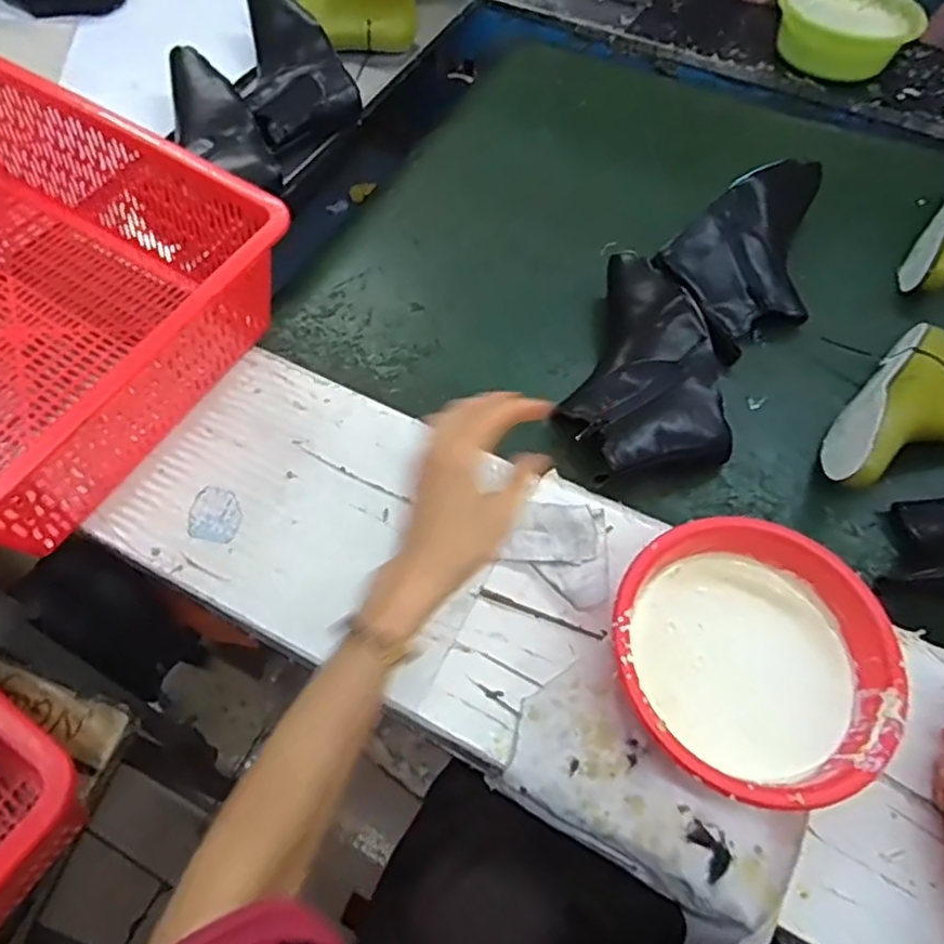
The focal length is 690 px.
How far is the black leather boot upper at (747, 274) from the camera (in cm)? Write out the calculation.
Edges: (665, 272), (820, 165)
Physical size ~ 20.9 cm
Size in the image = sqrt((820 - 665)**2 + (272 - 165)**2) = 188 px
Distance from the camera = focal length * physical size / size in the image = 690 * 20.9 / 188 = 76.7 cm
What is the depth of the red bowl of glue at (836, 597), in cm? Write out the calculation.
Edges: (615, 663), (905, 663)
Physical size ~ 21.1 cm
Size in the image = 905 - 615 = 290 px
Distance from the camera = focal length * physical size / size in the image = 690 * 21.1 / 290 = 50.2 cm
